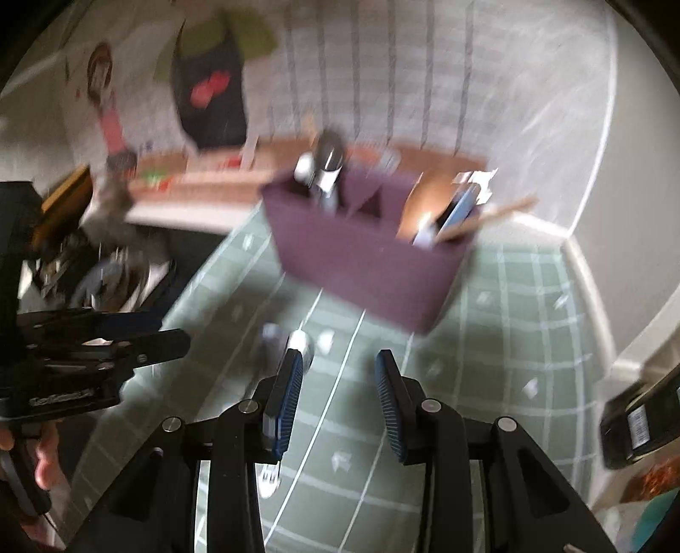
From the viewpoint of this photo, the purple utensil holder at column 365, row 260 is 199 mm away.
A straight line from the purple utensil holder at column 365, row 260 to the spot at pixel column 209, row 204 would be 371 mm long.
The image puts the spot at pixel column 288, row 376 at a depth of 95 mm.
The spot at pixel column 209, row 204 is at a depth of 427 mm.
